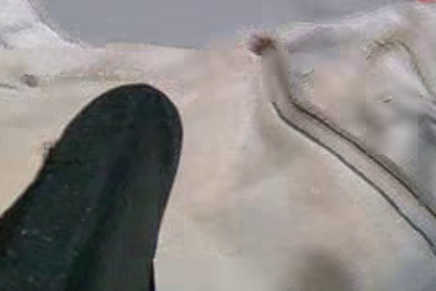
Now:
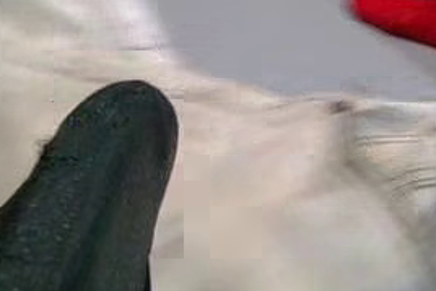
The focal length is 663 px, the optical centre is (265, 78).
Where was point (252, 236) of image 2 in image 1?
[198, 251]
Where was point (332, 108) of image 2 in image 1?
[255, 45]
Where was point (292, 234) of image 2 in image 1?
[248, 234]
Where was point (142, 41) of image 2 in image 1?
[11, 21]
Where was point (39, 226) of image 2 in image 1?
on the gripper
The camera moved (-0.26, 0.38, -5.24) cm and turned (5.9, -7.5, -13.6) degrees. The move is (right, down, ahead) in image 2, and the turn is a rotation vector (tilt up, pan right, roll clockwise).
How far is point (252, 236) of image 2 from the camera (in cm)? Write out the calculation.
Match in image 1: (198, 251)
Lens distortion: small
Without the rotation = (198, 251) rotated by (-5.9, 7.5, 13.6) degrees = (236, 313)
Shift in y = 313 - 236 = 77 px
Pixels from centre = 313 - 78 = 235 px
Depth = (focal length * move down - pixels from centre * move ahead) / shift = (663 * 0.38 - 235 * (-5.24)) / 77 = (251.94 - (-1231.4)) / 77 = 1483.34 / 77 = 19.3 cm
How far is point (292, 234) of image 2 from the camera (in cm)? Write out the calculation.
Match in image 1: (248, 234)
Lens distortion: small
Without the rotation = (248, 234) rotated by (-5.9, 7.5, 13.6) degrees = (289, 310)
Shift in y = 310 - 234 = 76 px
Pixels from centre = 310 - 78 = 232 px
Depth = (focal length * move down - pixels from centre * move ahead) / shift = (663 * 0.38 - 232 * (-5.24)) / 76 = (251.94 - (-1215.68)) / 76 = 1467.62 / 76 = 19.3 cm
